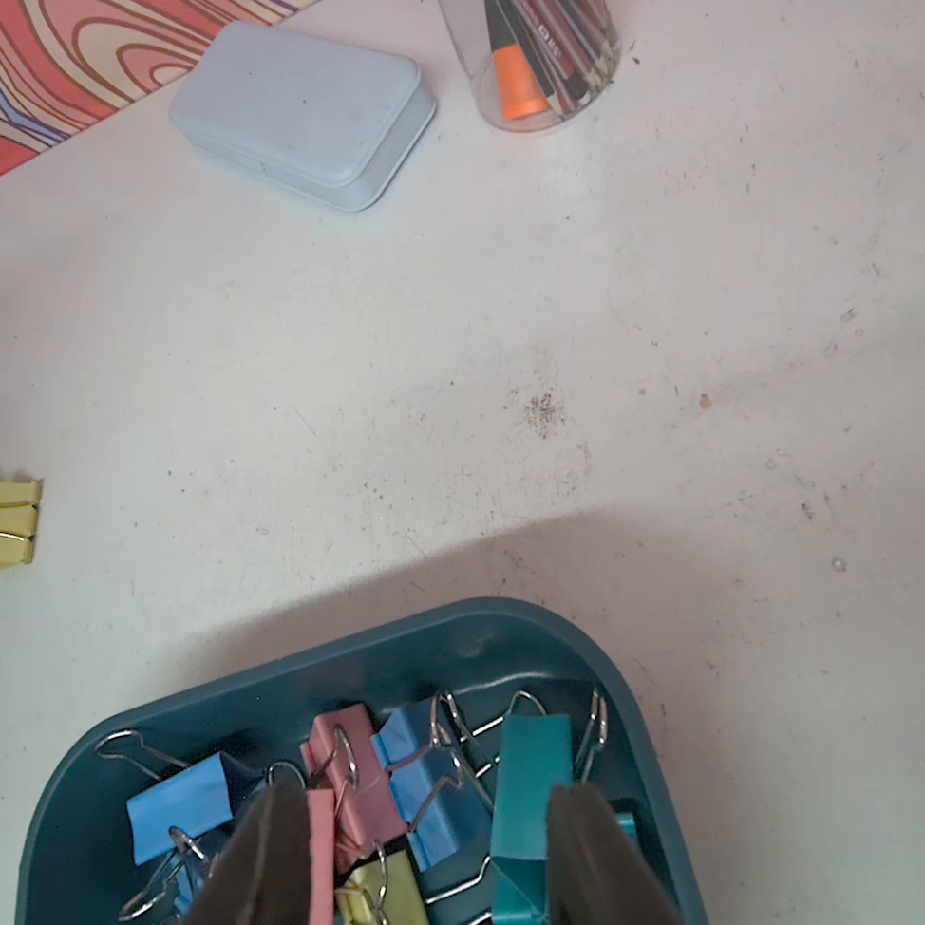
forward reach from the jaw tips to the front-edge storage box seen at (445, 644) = 0.120 metres.
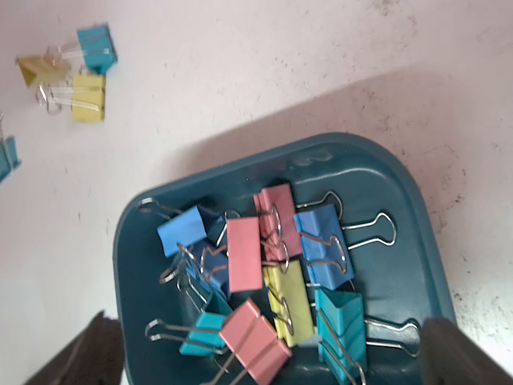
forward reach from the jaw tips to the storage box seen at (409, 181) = 0.085 metres.
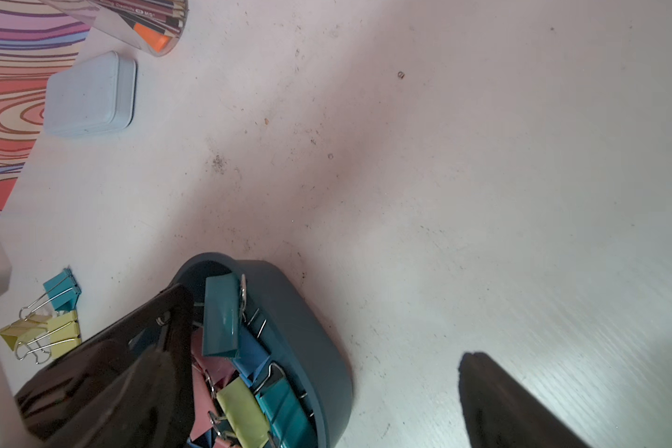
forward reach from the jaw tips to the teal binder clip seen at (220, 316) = 0.097 metres.
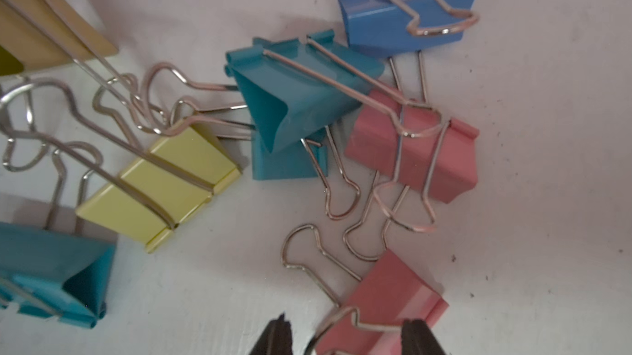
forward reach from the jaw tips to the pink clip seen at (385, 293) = 0.030 metres.
